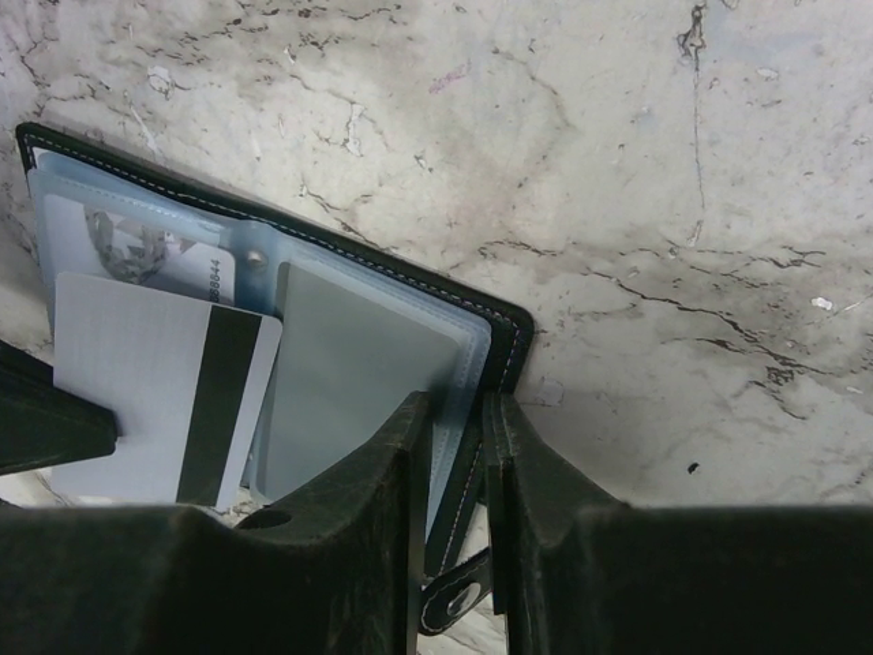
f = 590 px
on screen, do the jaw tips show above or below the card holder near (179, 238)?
below
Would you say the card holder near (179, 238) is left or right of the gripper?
left
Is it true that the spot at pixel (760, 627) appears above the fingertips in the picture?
no
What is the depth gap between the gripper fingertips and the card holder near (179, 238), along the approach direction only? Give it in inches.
1.4 in
